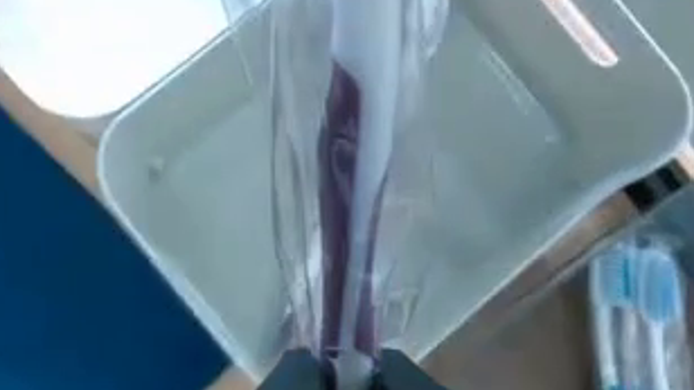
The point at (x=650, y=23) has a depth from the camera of 136.3 cm.
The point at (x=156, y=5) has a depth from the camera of 33.7 cm.
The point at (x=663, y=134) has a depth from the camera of 29.1 cm.
